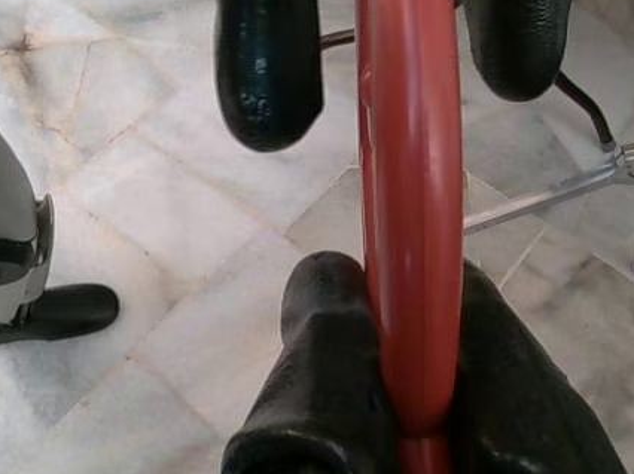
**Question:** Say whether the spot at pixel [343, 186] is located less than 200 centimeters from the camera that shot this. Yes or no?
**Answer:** Yes.

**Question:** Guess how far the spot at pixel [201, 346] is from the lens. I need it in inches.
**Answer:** 31.2

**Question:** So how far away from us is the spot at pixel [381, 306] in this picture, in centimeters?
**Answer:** 6.2

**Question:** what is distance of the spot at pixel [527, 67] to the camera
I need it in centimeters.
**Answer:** 10.4

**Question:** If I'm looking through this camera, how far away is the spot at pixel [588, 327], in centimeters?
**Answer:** 93.3

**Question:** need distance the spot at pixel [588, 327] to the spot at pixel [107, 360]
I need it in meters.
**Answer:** 0.719

